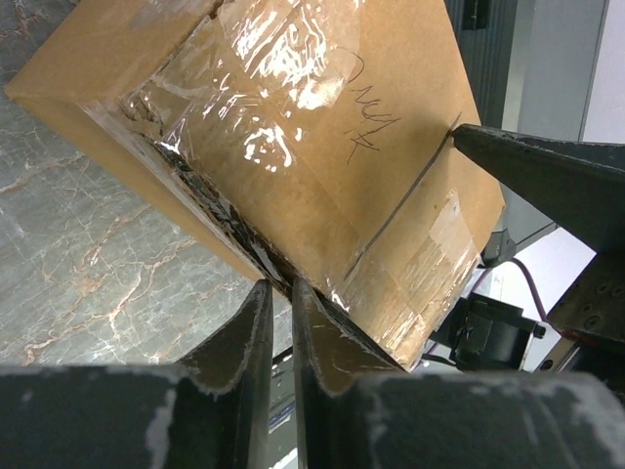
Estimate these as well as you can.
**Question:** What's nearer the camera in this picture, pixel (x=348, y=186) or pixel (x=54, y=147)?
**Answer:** pixel (x=348, y=186)

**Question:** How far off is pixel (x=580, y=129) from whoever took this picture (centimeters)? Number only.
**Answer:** 52.6

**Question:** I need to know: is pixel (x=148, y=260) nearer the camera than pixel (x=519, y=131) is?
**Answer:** yes

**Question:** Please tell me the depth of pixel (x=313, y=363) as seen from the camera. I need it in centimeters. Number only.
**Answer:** 7.6

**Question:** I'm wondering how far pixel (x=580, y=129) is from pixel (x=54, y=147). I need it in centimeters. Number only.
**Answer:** 56.0

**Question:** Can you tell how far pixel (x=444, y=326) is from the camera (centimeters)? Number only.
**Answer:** 48.9

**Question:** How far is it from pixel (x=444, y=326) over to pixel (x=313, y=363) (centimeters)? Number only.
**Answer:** 44.7

